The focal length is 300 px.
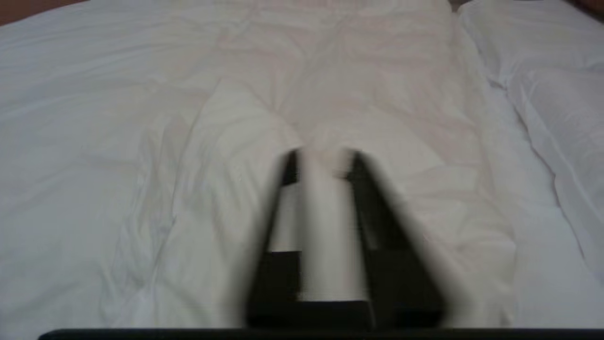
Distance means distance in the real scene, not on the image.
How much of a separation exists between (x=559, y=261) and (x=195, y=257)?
0.525 metres

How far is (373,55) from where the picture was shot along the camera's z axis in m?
0.830

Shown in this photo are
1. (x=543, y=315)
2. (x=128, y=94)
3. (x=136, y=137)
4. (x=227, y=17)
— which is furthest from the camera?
(x=227, y=17)

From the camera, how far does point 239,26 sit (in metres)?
1.123

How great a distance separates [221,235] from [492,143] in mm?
634

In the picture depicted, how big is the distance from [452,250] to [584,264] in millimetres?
270

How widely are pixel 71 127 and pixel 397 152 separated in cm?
62.6

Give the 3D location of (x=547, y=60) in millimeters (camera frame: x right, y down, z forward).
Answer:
(686, -309, 850)

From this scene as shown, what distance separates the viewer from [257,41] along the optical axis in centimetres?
101.3

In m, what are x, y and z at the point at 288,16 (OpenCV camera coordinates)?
(-0.060, -0.617, 1.224)

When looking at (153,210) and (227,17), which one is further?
(227,17)

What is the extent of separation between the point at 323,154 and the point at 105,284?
34.3cm

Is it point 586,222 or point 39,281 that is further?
point 586,222

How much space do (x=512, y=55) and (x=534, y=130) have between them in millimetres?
341

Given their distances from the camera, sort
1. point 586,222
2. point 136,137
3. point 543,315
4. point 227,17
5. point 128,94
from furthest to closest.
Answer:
1. point 227,17
2. point 128,94
3. point 136,137
4. point 586,222
5. point 543,315

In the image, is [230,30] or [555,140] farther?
[230,30]

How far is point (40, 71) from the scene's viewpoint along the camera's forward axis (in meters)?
0.784

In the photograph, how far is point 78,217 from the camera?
1.455 ft

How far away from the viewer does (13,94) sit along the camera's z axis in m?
0.696

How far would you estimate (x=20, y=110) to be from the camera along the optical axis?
64.2 cm

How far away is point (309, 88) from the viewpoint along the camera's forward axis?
0.693 m

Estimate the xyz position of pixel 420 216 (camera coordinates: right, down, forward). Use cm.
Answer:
(15.0, 5.8, 39.1)

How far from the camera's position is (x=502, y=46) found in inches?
37.57
